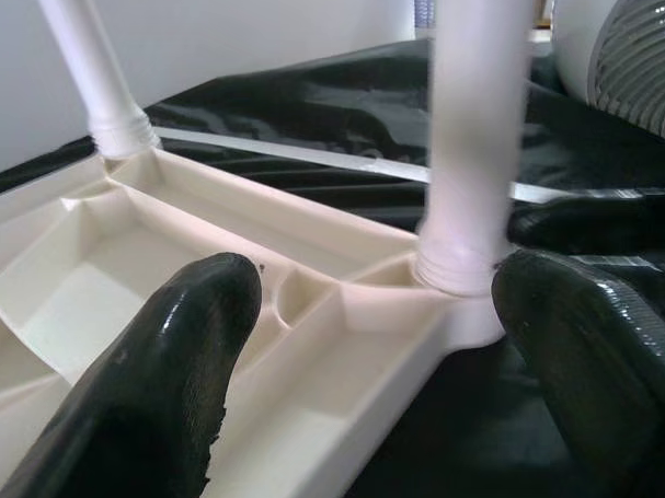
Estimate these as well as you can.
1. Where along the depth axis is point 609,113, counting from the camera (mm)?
about 416 millimeters
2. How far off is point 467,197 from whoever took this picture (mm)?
about 182 millimeters
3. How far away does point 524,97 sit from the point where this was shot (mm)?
about 166 millimeters
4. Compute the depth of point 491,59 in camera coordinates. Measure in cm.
about 15.7 centimeters
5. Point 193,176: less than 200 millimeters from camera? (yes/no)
no
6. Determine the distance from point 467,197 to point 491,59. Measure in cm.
about 5.3 centimeters
